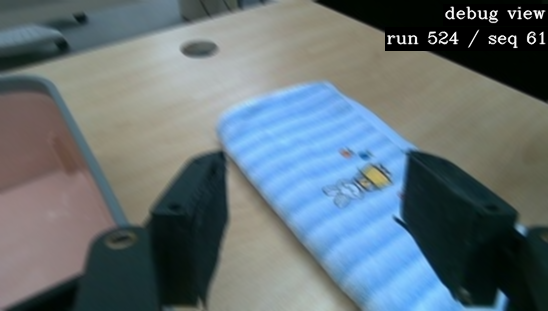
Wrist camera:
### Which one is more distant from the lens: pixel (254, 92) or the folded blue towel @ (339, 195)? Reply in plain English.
Of the pair pixel (254, 92) and the folded blue towel @ (339, 195), the one farther out is pixel (254, 92).

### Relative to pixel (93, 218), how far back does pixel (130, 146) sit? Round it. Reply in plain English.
Relative to pixel (93, 218), pixel (130, 146) is further back by 6 centimeters.

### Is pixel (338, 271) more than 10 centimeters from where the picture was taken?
yes

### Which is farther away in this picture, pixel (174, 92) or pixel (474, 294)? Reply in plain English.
Of pixel (174, 92) and pixel (474, 294), the one sitting further away is pixel (174, 92).

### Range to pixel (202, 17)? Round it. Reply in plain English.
Pixel (202, 17) appears at a camera distance of 176 centimeters.

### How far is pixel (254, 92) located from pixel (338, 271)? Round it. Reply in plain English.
A string stretched from pixel (254, 92) to pixel (338, 271) would measure 23 centimeters.

